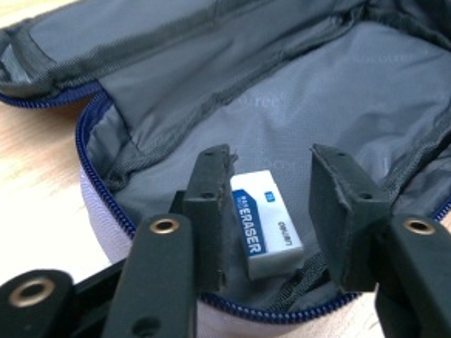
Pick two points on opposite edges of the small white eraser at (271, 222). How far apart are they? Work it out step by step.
True size: about 1.5 cm
Edge pixels: (241, 229), (289, 219)
Apparent size = sqrt((289 - 241)^2 + (229 - 219)^2) = 49 px
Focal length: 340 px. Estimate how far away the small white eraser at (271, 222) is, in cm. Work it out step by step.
Distance from the camera = focal length * true size / apparent size = 340 * 1.5 / 49 = 10.4 cm
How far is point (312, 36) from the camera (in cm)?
19.9
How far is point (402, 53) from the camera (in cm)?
19.9
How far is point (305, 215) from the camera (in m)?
0.143
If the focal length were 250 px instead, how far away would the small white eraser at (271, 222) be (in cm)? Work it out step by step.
Distance from the camera = focal length * true size / apparent size = 250 * 1.5 / 49 = 7.7 cm
